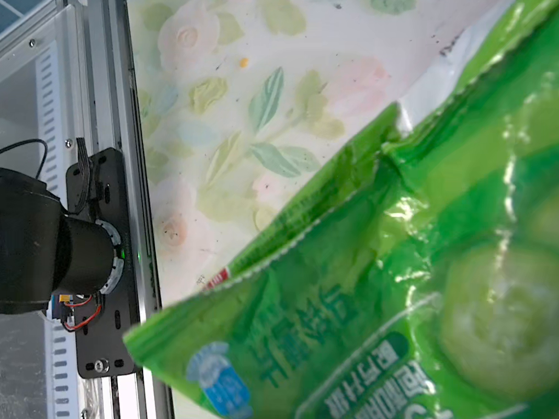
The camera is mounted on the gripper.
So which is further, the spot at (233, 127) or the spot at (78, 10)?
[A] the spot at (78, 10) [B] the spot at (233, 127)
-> A
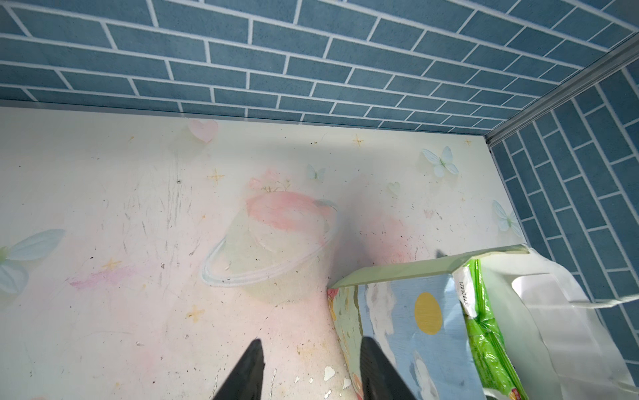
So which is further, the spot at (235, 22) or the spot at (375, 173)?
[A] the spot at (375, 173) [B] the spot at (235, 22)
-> A
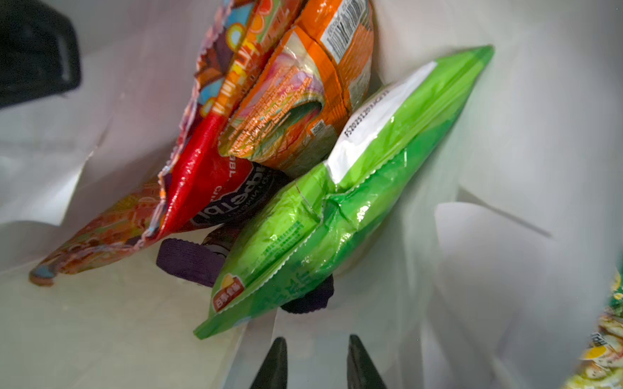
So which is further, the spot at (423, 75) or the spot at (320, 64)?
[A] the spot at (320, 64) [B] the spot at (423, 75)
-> A
